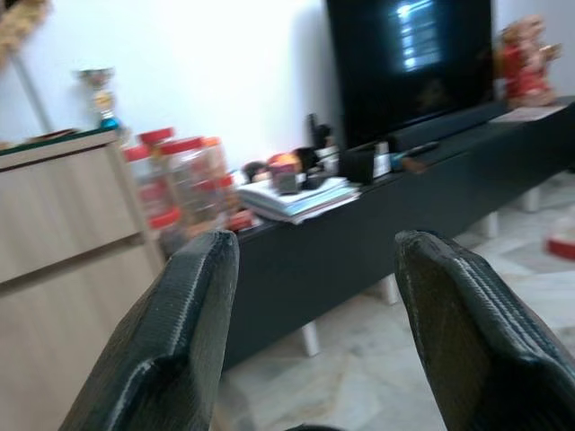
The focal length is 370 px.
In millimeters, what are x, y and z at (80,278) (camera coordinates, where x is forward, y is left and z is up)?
(587, 335, -106)

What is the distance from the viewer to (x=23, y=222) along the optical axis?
52.9cm

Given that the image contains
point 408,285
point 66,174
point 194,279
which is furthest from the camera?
point 66,174

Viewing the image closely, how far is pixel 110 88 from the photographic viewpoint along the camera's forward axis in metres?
1.054

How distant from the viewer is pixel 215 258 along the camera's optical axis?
7.6 centimetres

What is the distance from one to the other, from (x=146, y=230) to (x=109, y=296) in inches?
5.01

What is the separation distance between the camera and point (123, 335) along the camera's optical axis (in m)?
0.060

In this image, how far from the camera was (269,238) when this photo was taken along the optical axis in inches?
37.44

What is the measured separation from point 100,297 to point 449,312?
2.138 ft

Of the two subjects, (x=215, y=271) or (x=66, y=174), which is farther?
(x=66, y=174)

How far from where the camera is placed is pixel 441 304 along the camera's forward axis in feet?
0.243

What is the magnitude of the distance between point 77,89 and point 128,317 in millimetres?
1154

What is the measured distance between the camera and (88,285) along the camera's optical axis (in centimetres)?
59.6

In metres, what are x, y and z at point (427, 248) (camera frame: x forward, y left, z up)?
(0.084, -0.032, -0.008)

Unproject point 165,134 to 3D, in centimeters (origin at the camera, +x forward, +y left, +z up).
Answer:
(98.5, 33.1, 21.1)

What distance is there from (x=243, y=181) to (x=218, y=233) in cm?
112.3

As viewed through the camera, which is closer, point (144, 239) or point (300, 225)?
point (144, 239)

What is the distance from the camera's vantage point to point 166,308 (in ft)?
0.205

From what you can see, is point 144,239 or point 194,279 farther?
point 144,239

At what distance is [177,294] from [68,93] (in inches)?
45.41

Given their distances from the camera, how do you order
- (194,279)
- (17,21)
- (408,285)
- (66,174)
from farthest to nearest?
1. (17,21)
2. (66,174)
3. (408,285)
4. (194,279)

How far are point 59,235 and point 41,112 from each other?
588mm

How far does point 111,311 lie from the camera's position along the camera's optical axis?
62.4cm
